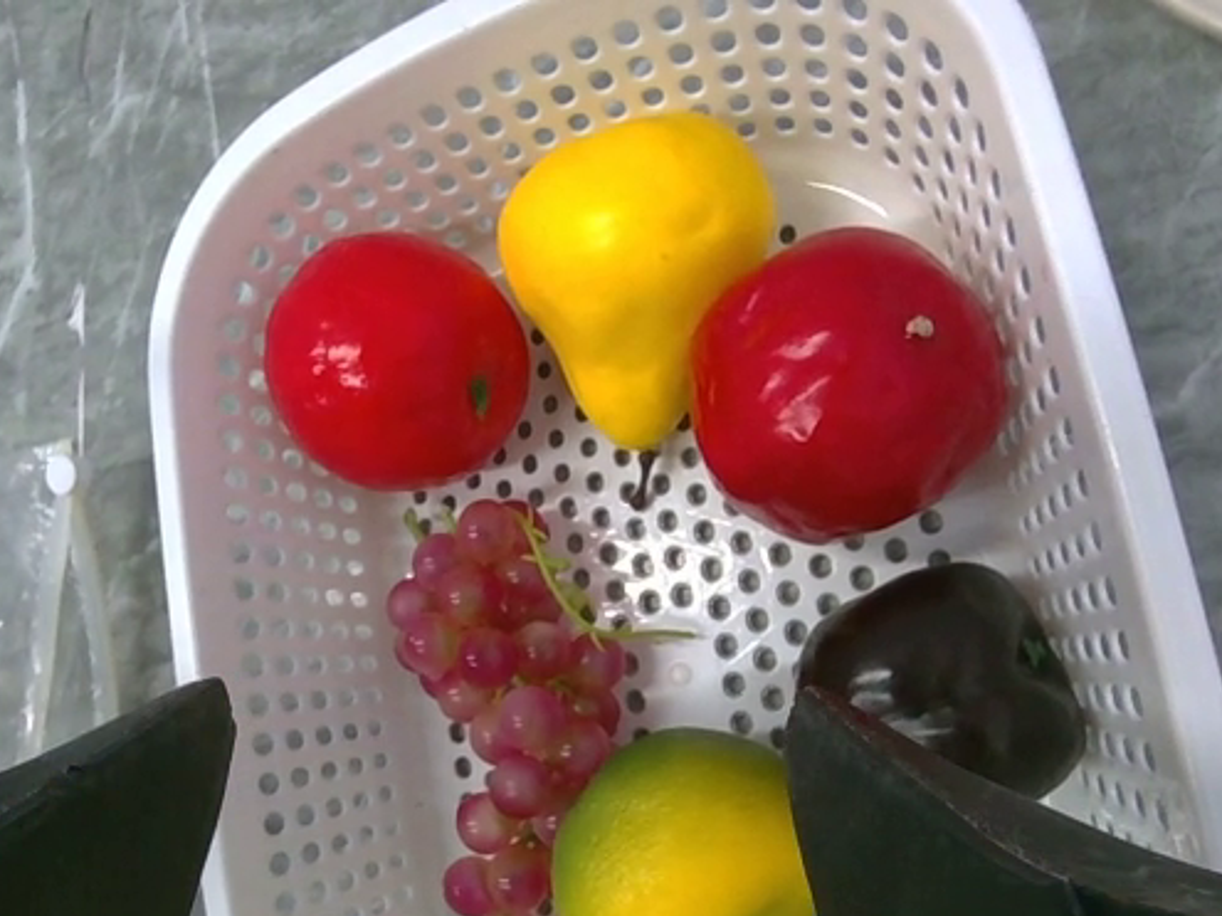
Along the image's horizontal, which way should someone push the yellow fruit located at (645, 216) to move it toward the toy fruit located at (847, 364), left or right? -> Right
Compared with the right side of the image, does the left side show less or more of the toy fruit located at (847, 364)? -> Less
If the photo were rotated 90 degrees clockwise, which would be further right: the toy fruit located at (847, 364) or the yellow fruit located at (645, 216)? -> The yellow fruit
